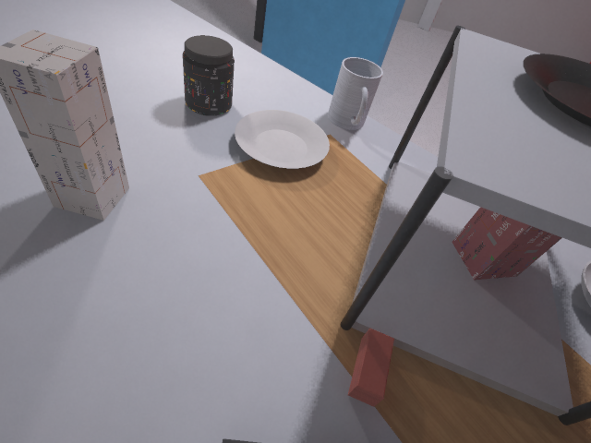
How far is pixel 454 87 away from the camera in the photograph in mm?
358

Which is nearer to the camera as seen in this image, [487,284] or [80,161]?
[80,161]

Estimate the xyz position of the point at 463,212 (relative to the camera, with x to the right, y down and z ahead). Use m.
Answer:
(0.279, -0.015, 0.598)

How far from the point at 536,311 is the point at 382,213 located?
245 mm

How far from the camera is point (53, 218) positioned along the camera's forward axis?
46.7 cm

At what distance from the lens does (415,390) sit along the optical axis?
40.4 centimetres

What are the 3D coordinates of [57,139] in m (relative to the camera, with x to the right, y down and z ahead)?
(-0.257, -0.088, 0.387)

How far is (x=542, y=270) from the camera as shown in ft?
1.779

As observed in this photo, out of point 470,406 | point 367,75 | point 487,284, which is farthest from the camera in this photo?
point 367,75

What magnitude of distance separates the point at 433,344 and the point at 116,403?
0.347 m

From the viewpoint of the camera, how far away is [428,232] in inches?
21.76

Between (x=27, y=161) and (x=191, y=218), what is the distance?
25.7cm

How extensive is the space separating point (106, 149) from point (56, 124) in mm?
71

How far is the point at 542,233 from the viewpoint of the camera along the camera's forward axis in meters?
0.437

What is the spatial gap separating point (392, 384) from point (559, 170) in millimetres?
273

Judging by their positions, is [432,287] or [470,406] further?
[432,287]

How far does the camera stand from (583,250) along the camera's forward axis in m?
0.616

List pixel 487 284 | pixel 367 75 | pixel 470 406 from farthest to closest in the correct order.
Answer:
1. pixel 367 75
2. pixel 487 284
3. pixel 470 406

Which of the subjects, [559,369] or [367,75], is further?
[367,75]

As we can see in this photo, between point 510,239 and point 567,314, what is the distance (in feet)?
0.603

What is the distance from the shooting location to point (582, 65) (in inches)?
16.81

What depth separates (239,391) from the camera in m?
0.371

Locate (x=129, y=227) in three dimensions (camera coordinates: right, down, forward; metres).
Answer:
(-0.221, 0.008, 0.479)
